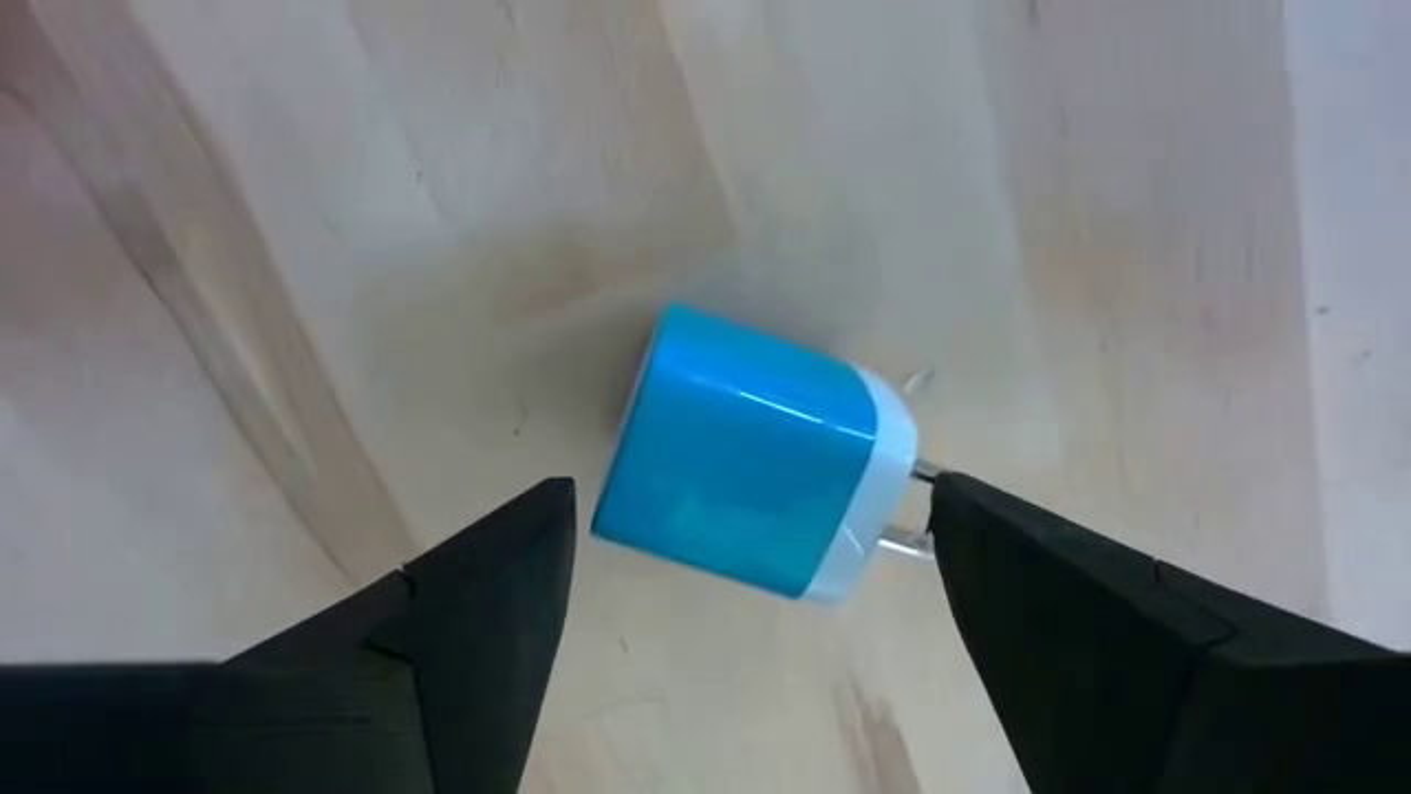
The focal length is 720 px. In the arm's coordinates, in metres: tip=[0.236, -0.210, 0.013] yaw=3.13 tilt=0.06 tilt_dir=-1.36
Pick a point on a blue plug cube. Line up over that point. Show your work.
Blue plug cube: pixel (735, 477)
Going straight down, the gripper lands at: (773, 519)
Offset right in the image ≈ -0.006 m
Offset up in the image ≈ 0.009 m
Image right, in the arm's axes = (cos(yaw), sin(yaw)) = (cos(3.13), sin(3.13)) = (-1.000, 0.012)
Image up, in the arm's axes = (-sin(yaw), cos(yaw)) = (-0.012, -1.000)
Move = offset right * image right + offset up * image up = -0.006 * (-1.000, 0.012) + 0.009 * (-0.012, -1.000) = (0.006, -0.009) m
Goal = tip + move = (0.236, -0.210) + (0.006, -0.009) = (0.242, -0.219) m
Length of the move = sqrt(0.006^2 + (-0.009)^2) = 0.011 m
Lined up before moving (within 0.02 m)? 0.011 < 0.02, so yes
